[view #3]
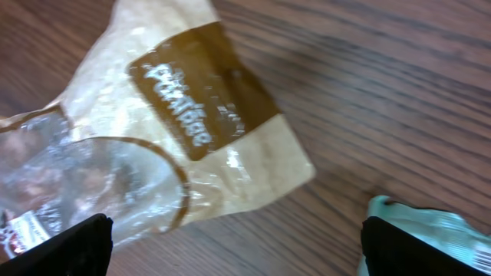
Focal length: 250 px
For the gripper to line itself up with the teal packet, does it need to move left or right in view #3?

Right.

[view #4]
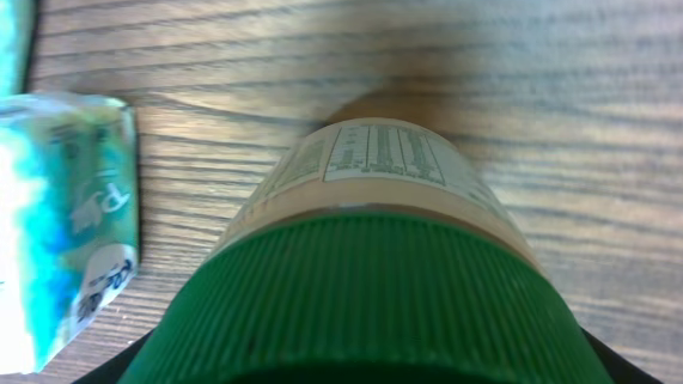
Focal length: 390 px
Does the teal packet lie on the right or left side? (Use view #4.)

Left.

